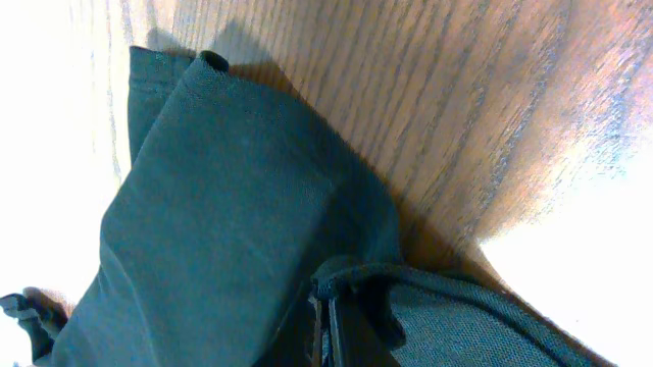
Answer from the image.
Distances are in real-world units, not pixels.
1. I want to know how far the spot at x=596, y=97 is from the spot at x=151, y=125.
19.0 centimeters
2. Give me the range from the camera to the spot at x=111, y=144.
21.1 centimeters
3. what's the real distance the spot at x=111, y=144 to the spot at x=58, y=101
6.7 centimeters
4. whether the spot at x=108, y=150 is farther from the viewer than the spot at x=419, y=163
yes
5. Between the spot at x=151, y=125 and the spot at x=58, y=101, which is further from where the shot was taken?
the spot at x=58, y=101
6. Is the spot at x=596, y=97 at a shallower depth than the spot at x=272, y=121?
yes
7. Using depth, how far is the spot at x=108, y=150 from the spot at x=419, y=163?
20.2 centimeters
